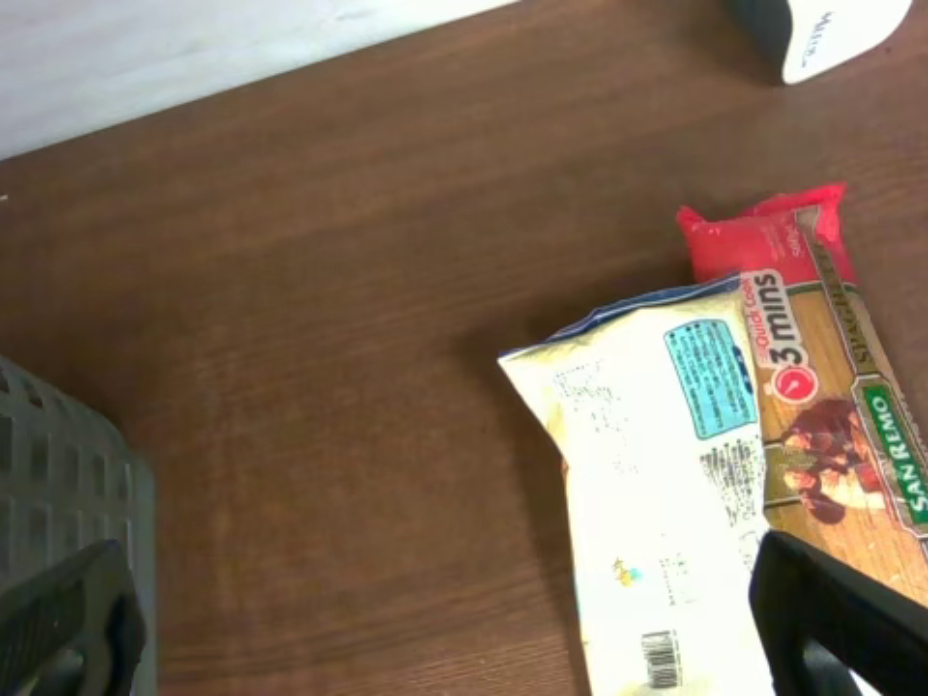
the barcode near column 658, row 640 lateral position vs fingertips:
10 centimetres to the right.
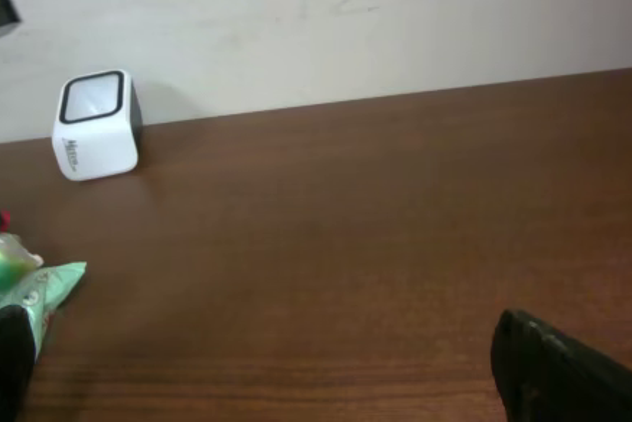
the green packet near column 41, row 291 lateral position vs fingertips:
15 centimetres to the left.
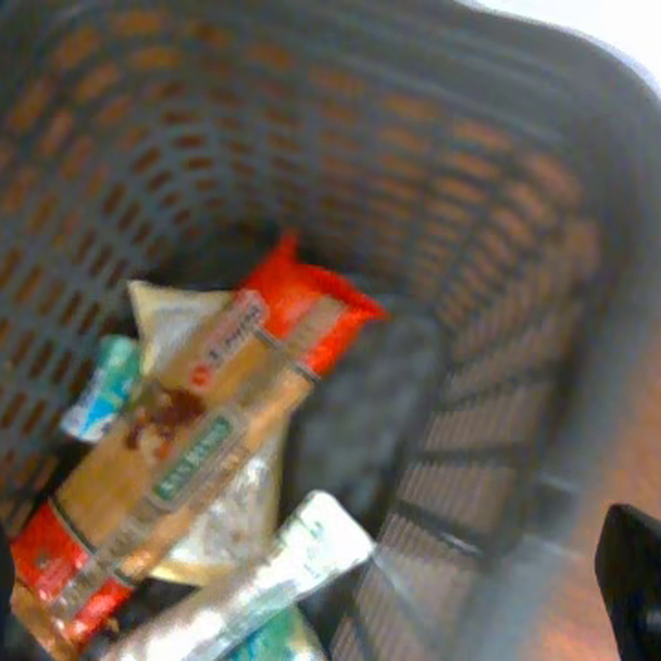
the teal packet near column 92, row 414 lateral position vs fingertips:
14 centimetres to the left.
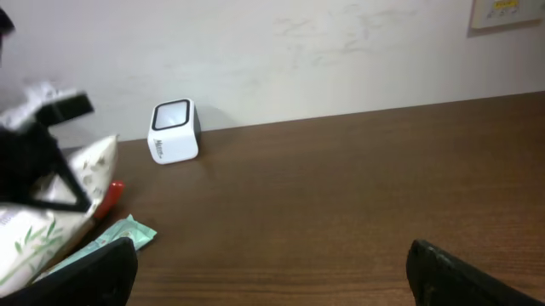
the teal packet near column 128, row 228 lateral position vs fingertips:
18 centimetres to the left.
